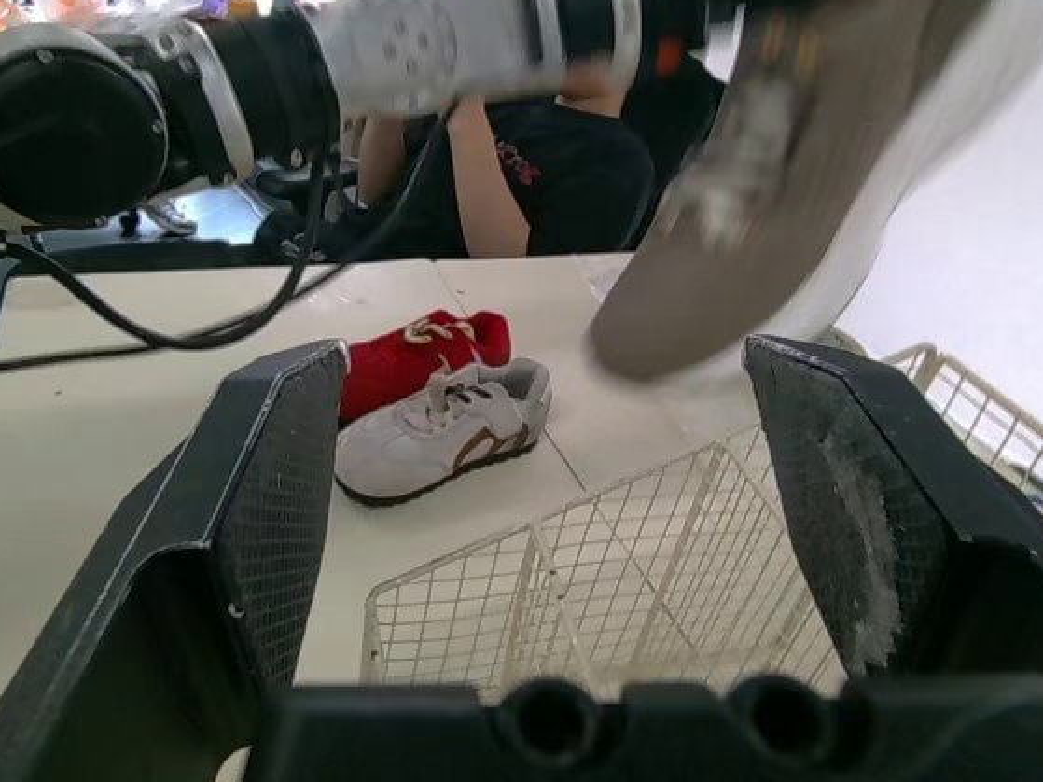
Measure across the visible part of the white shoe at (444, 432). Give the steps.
True size ≈ 6.6 cm
Edges: (426, 387), (461, 472)
Size in pixels = √((461 - 426)² + (472 - 387)²) = 92 px
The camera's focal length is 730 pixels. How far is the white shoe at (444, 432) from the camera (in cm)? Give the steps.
Distance from the camera = focal length × true size / size in pixels = 730 × 6.6 / 92 = 52.4 cm
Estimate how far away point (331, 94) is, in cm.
29.8
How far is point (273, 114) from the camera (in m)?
0.288
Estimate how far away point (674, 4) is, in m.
0.313
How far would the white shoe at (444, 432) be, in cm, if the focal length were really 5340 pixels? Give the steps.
Distance from the camera = focal length × true size / size in pixels = 5340 × 6.6 / 92 = 383.1 cm
